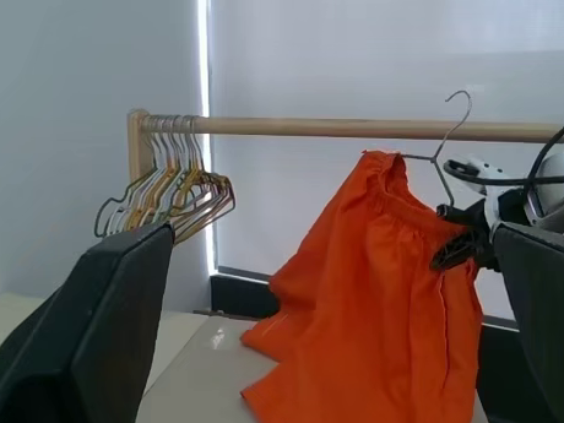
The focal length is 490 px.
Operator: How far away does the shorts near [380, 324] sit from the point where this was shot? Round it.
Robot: around 23 inches
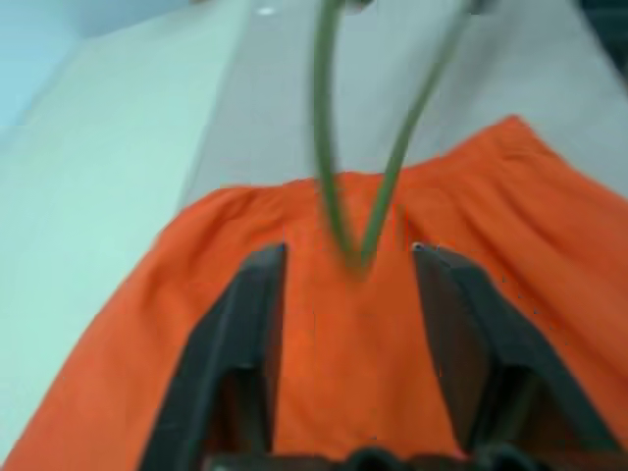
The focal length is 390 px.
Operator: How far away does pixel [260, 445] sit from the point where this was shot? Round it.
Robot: around 3 inches
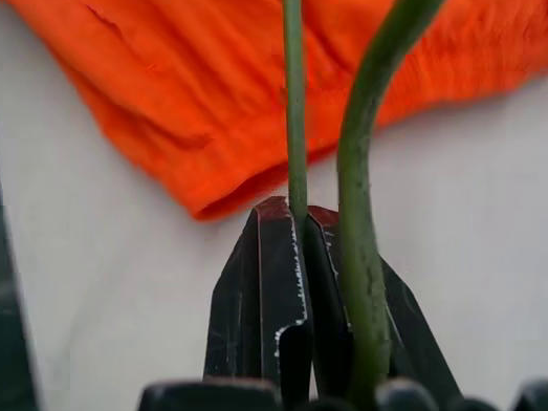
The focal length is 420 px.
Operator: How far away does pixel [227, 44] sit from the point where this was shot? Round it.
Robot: around 7 inches
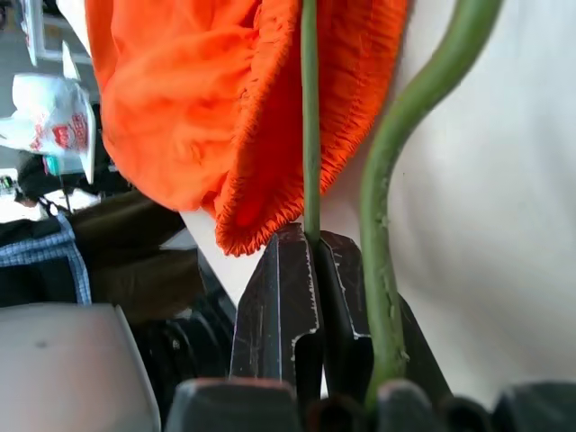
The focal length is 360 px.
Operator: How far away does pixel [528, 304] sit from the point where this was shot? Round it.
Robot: around 3 inches
